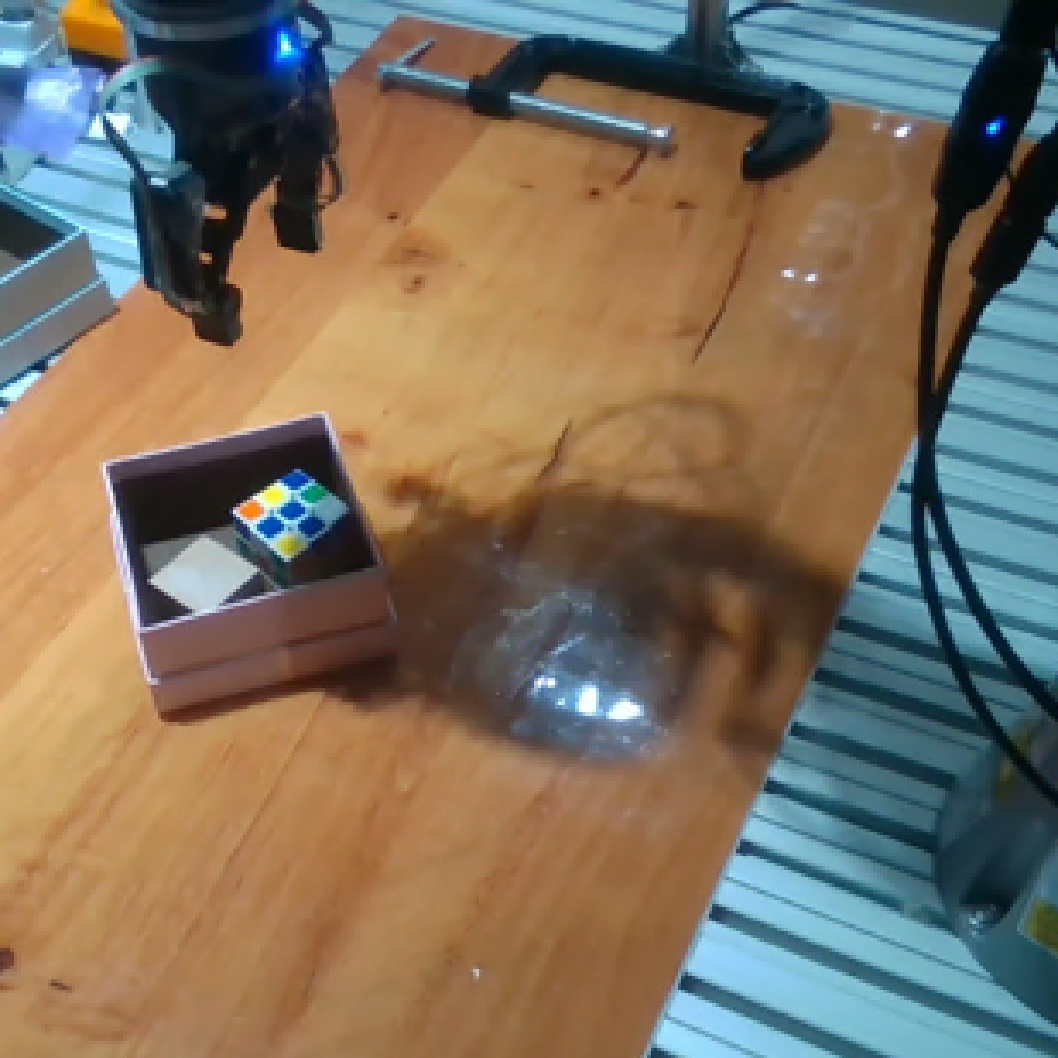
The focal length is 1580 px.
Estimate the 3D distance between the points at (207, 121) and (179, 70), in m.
0.026
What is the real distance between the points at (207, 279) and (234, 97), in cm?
9.1
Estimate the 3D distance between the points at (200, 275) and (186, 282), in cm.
1.9
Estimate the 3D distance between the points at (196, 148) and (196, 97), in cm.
2.7
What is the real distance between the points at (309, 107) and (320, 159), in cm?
2.9
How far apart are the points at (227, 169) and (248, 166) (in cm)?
1.0
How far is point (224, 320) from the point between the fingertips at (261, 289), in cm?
5.2
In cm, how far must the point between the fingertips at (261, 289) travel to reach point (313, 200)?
5.4
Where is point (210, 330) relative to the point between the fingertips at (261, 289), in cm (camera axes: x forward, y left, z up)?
-4.5, 2.0, -3.0
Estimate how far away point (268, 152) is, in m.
0.773
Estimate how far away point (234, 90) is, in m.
0.705
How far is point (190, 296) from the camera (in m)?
0.749
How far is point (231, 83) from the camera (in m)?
0.703
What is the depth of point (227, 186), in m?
0.750
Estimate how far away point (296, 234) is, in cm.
85.1
